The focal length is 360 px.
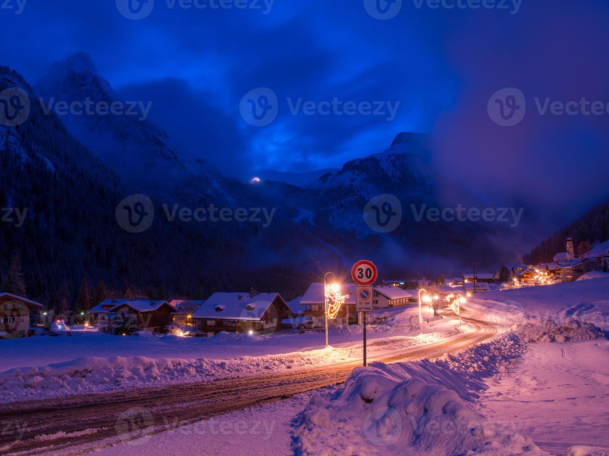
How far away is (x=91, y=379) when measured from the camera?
39.2 ft

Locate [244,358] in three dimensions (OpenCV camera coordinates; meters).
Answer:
(-2.79, 6.07, 16.48)

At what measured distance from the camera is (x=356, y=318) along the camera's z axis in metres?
72.2

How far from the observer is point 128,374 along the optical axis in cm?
1267

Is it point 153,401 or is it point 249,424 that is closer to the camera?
point 249,424

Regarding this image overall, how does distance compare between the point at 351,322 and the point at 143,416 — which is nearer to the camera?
the point at 143,416

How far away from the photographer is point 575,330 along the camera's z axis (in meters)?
25.5

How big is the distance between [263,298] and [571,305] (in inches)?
1810

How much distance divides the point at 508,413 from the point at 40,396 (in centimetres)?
1284

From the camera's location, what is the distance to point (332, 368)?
16379 millimetres

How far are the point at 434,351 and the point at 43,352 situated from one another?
87.3 feet

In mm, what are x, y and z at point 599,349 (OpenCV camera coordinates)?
(15700, 6512, 19800)

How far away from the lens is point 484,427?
6197 mm

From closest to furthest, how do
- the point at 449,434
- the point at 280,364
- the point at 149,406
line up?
1. the point at 449,434
2. the point at 149,406
3. the point at 280,364

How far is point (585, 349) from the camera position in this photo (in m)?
20.4

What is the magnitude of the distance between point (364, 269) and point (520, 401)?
5.88 metres

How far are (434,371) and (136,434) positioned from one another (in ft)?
30.9

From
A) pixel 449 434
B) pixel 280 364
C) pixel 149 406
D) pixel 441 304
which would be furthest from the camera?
pixel 441 304

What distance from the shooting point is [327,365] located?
17.3m

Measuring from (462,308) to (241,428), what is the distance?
6696 cm

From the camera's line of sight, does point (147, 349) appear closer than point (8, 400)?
No

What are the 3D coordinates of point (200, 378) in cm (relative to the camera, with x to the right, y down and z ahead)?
(-395, 572, 1341)

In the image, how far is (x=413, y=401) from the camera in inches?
285
